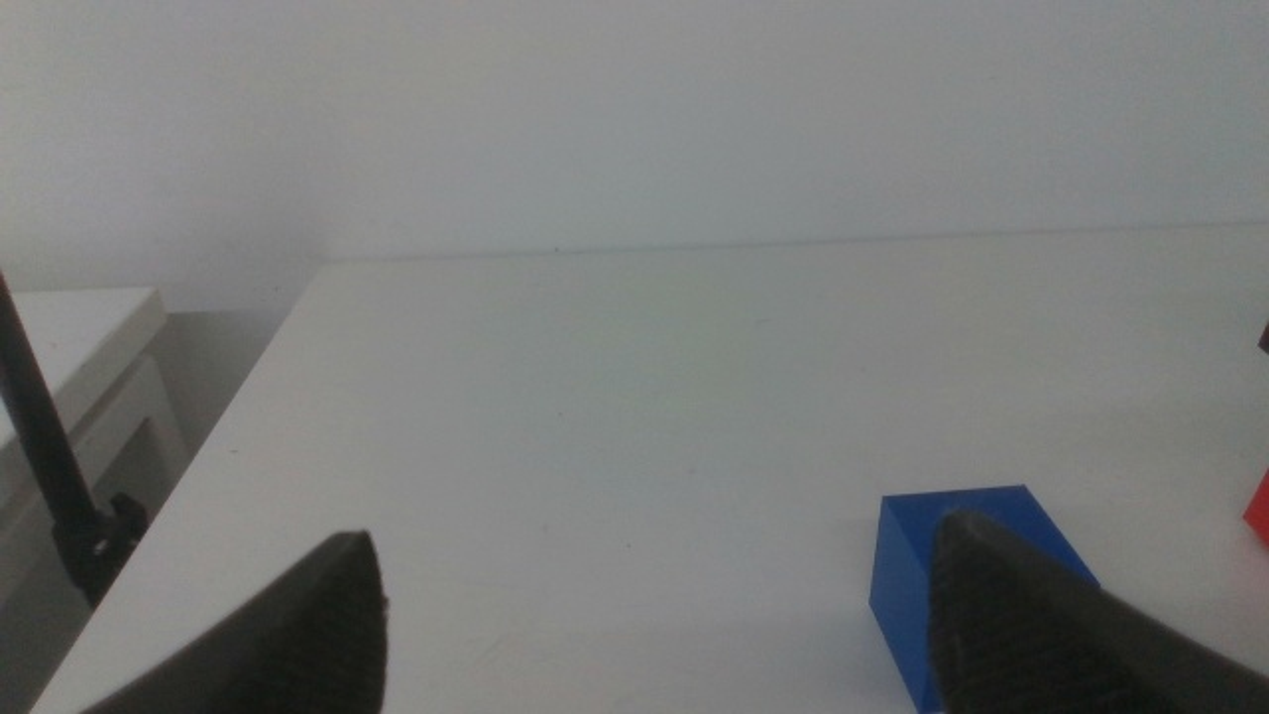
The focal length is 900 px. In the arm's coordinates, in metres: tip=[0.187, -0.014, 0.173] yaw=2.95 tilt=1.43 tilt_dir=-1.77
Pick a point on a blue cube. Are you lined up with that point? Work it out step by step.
Blue cube: at (907, 584)
Spot straight below the gripper: below the picture
Error right in the picture ≈ 0.085 m
Error up in the picture ≈ 0.133 m
Picture right, in the arm's axes = (cos(yaw), sin(yaw)) = (cos(2.95), sin(2.95)) = (-0.982, 0.190)
Picture up, in the arm's axes = (-sin(yaw), cos(yaw)) = (-0.190, -0.982)
Move = error right × picture right + error up × picture up = 0.085 × (-0.982, 0.190) + 0.133 × (-0.190, -0.982) = (-0.109, -0.114) m
Target = tip + move = (0.187, -0.014) + (-0.109, -0.114) = (0.078, -0.128) m
Length of the move = √((-0.109)² + (-0.114)²) = 0.158 m
Lined up (within 0.02 m)? 0.158 ≥ 0.02, so no
